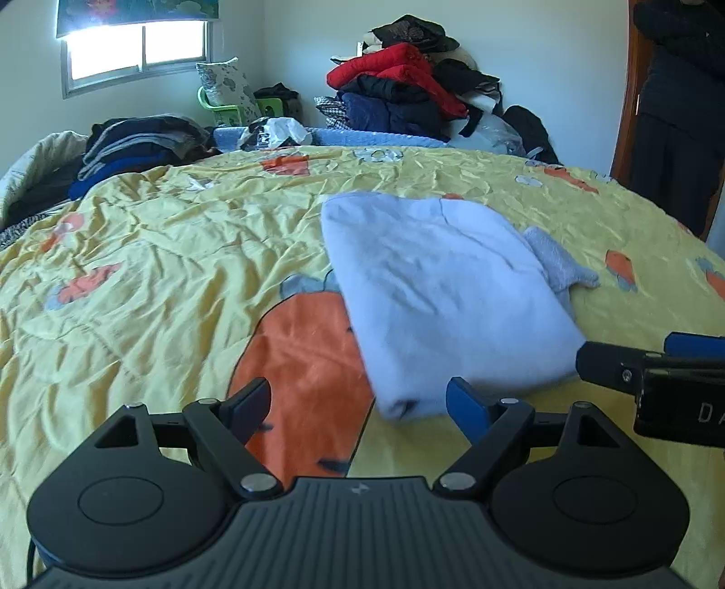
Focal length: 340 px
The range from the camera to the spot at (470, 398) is 10.9 cm.
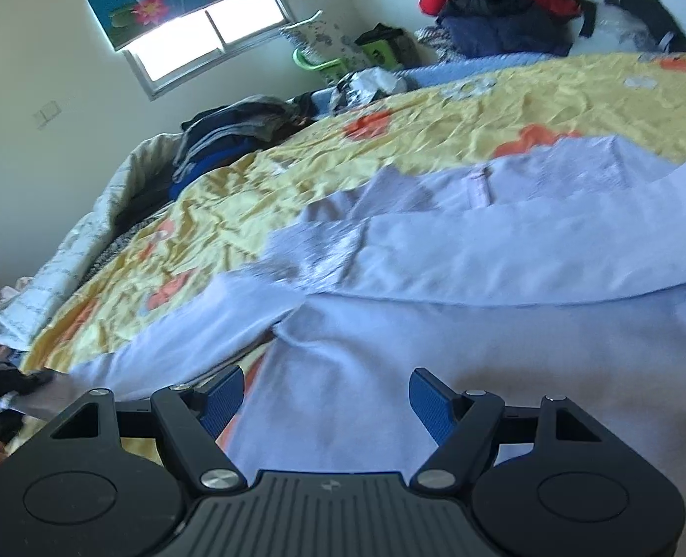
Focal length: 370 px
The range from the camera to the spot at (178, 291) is 38.0 cm.
